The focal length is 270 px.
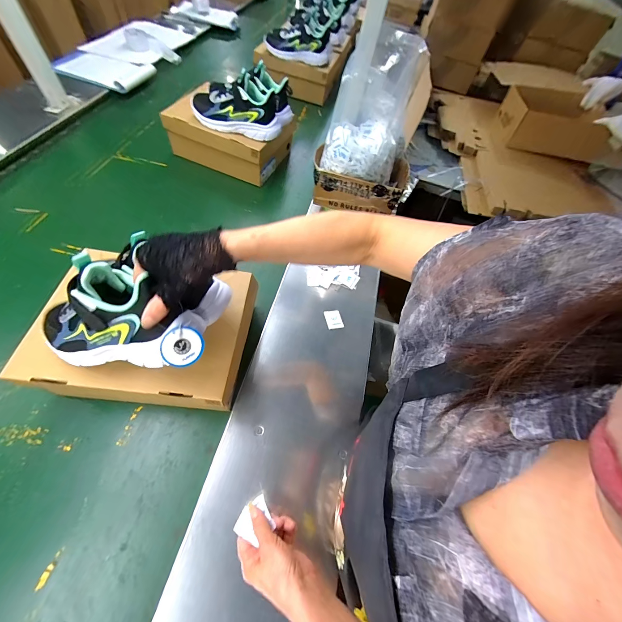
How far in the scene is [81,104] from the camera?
903 mm

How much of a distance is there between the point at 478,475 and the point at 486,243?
0.167 m

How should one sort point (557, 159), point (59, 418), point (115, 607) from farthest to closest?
point (557, 159), point (59, 418), point (115, 607)

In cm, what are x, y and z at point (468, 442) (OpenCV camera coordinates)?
(11.2, 9.3, 19.3)

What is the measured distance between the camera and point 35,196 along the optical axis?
0.773m

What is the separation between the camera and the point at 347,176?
677mm

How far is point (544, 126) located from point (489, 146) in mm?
164

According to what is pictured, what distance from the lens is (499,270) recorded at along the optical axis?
208mm

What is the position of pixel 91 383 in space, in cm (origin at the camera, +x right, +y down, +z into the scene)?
(-31.8, 10.5, 39.5)

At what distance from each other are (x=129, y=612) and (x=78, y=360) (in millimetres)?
349

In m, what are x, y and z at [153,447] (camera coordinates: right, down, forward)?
(-0.271, 0.236, 0.471)

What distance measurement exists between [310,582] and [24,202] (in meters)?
1.103

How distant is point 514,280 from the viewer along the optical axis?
19.7cm

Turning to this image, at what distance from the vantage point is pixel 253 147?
2.535ft

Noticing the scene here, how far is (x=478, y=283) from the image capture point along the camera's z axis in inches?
8.73

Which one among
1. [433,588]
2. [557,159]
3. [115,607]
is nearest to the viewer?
[433,588]

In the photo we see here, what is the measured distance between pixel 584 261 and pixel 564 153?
4.231ft

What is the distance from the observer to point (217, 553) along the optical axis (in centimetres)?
39.5

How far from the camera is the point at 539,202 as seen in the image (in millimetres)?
1155

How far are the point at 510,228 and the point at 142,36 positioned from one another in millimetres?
1732

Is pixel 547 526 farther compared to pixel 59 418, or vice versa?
pixel 59 418

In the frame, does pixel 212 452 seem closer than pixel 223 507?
No

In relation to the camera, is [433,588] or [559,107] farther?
[559,107]
